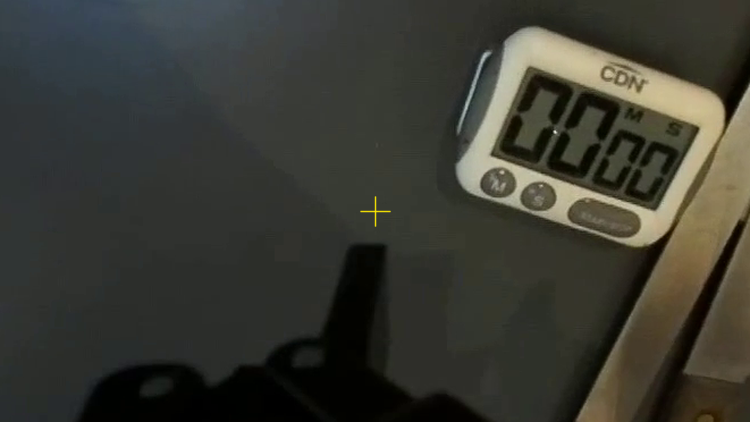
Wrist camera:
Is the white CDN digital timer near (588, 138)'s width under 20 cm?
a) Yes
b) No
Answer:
a) Yes
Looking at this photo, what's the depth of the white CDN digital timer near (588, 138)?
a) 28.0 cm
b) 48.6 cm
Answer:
a) 28.0 cm
